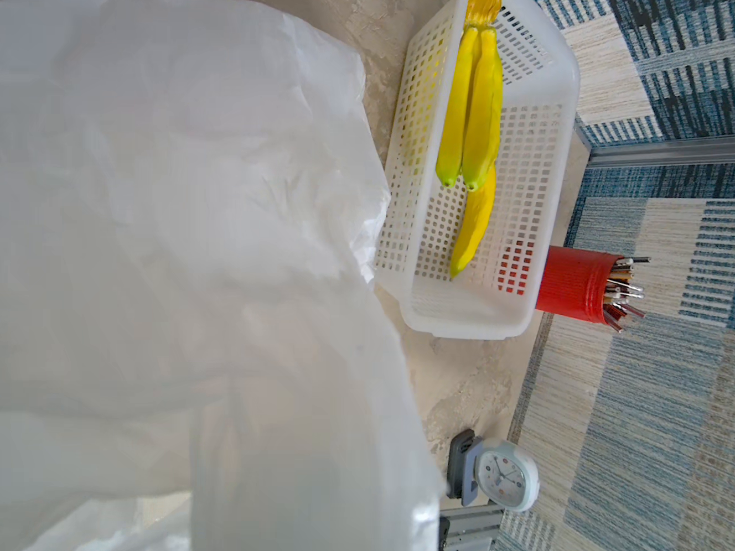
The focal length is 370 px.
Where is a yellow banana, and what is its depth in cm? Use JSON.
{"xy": [449, 161], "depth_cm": 39.6}
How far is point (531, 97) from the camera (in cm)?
55.4
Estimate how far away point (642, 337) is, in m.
0.703
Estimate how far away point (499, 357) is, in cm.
69.5
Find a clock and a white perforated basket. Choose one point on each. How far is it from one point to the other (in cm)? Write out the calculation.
Clock: pixel (489, 466), depth ≈ 67.9 cm
White perforated basket: pixel (544, 92), depth ≈ 53.1 cm
Gap in the image plane ≈ 57.9 cm
Depth gap = 67.9 − 53.1 = 14.8 cm
Total distance = √(gap in the image plane² + depth gap²) = √(57.9² + 14.8²) = 59.8 cm
